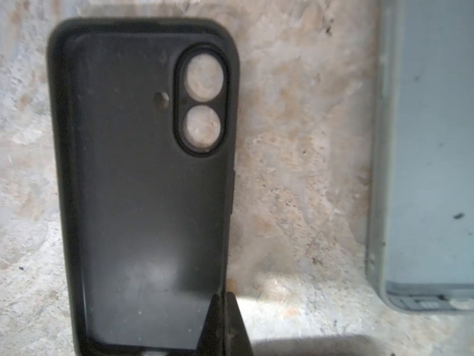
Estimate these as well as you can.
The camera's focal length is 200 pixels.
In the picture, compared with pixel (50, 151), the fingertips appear lower.
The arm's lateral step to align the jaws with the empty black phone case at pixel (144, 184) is 1.3 in to the left.
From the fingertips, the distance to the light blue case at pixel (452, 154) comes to 4.4 in.
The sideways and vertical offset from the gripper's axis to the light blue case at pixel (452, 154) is 3.5 in to the right and 2.6 in up.
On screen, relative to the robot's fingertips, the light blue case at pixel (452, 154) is higher.
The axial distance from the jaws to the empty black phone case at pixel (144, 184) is 1.0 in.
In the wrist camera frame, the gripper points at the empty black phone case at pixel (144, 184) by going up.
